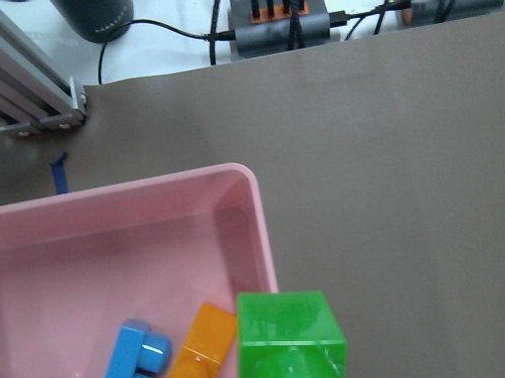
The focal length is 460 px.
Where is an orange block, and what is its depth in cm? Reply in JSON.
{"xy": [211, 336], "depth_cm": 33.0}
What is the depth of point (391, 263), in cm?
35.9
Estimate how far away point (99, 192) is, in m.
0.268
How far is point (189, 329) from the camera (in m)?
0.360
